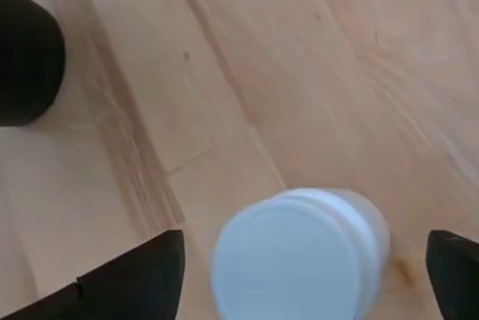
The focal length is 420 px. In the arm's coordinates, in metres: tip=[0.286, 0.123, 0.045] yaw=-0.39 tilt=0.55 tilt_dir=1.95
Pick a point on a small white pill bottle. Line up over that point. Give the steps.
Small white pill bottle: pixel (294, 270)
Going straight down, the gripper lands at: (304, 244)
Gap right in the image ≈ 0.000 m
Gap up in the image ≈ -0.005 m
Image right, in the arm's axes = (cos(yaw), sin(yaw)) = (cos(-0.39), sin(-0.39)) = (0.925, -0.380)
Image up, in the arm's axes = (-sin(yaw), cos(yaw)) = (0.380, 0.925)
Move = gap right × image right + gap up × image up = 0.000 × (0.925, -0.380) + (-0.005) × (0.380, 0.925) = (-0.002, -0.005) m
New position = tip + move = (0.286, 0.123) + (-0.002, -0.005) = (0.284, 0.118) m
Length of the move = √((-0.002)² + (-0.005)²) = 0.005 m
Already lined up (within 0.02 m)? 0.005 < 0.02, so yes
